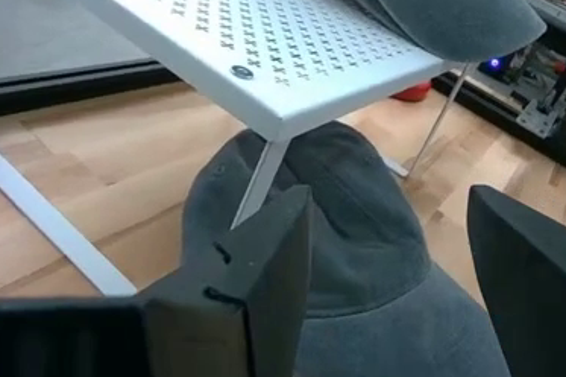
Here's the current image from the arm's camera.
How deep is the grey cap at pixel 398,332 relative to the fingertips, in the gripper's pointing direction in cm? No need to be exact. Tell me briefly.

11 centimetres.

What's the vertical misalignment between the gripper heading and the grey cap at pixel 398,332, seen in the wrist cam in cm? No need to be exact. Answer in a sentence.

I'd say 14 centimetres down.

